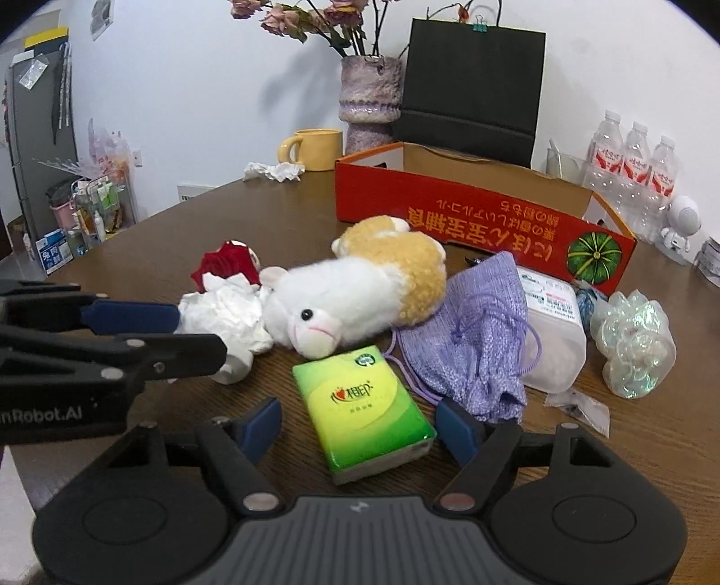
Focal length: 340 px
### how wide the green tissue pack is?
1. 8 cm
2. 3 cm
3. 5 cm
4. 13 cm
3

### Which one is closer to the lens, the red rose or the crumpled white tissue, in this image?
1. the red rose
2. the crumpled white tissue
2

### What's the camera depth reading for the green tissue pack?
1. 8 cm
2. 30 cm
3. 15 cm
3

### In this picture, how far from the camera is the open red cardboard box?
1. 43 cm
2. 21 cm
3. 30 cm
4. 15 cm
3

